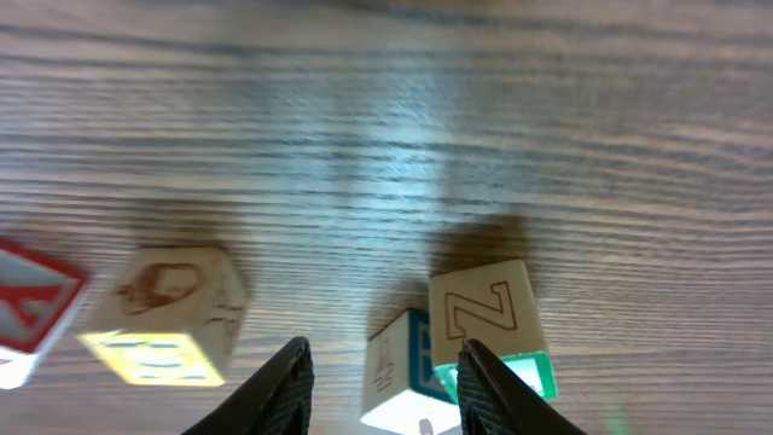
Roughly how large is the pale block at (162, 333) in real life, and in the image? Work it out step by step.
Actual size ≈ 4.1 cm
Edges: (161, 385), (164, 248)
Size in the image = √((164 − 161)² + (385 − 248)²) = 137 px
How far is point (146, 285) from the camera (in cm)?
11.0
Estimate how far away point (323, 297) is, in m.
0.136
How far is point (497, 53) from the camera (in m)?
0.077
